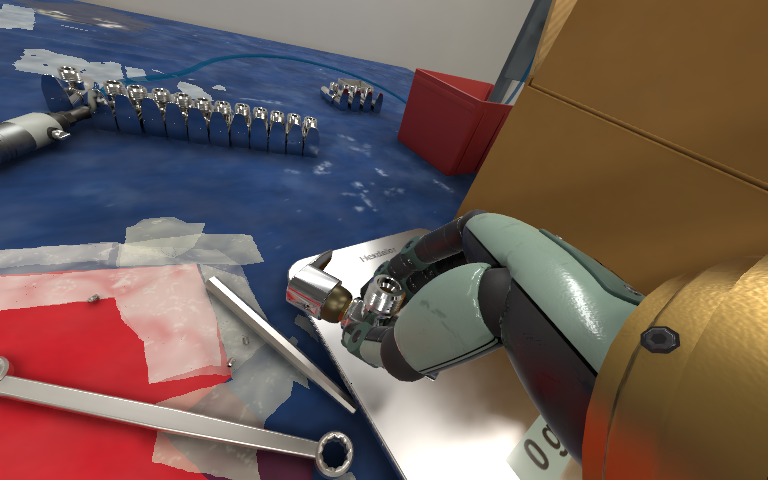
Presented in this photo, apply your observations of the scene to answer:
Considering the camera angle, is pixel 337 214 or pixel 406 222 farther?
pixel 406 222

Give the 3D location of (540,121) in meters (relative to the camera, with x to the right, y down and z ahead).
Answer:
(0.140, -0.106, 0.258)

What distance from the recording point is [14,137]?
0.245 metres

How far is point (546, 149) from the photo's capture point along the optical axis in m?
0.257

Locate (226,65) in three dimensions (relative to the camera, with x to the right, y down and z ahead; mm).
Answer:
(-340, -377, 623)

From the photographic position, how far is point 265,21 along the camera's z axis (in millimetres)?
942

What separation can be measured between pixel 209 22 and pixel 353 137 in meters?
0.753

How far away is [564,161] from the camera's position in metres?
0.245

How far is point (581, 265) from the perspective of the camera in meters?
0.067

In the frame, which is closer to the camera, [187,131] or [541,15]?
[187,131]

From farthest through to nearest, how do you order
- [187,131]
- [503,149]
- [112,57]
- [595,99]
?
1. [112,57]
2. [187,131]
3. [503,149]
4. [595,99]

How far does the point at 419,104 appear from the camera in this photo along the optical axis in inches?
19.59

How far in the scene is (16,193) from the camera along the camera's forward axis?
0.746 ft

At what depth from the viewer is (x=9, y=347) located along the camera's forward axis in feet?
0.489

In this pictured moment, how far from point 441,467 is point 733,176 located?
23.5 cm

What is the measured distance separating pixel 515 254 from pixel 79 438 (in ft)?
0.659

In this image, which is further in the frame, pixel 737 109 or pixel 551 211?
pixel 551 211

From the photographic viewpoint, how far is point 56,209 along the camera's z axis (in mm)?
227

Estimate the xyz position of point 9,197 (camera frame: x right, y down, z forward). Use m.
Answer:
(-0.289, -0.033, 0.223)

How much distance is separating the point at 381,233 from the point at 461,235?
0.659ft

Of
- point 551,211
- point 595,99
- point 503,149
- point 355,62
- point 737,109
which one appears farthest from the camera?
point 355,62

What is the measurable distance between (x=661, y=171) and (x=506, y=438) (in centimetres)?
20.1

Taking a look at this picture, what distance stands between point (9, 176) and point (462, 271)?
1.219 feet
